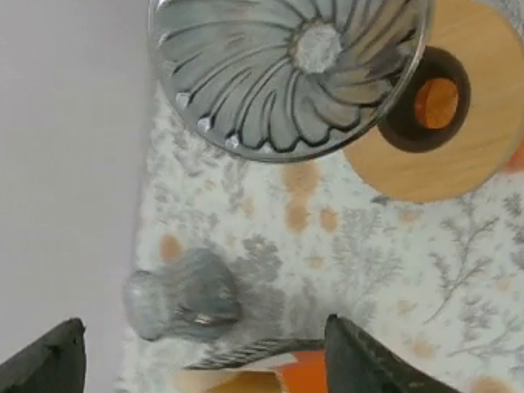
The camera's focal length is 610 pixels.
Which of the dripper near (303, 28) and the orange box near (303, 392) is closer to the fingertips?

The dripper

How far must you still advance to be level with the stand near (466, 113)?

7.7 inches

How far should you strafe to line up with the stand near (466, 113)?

5.7 inches right

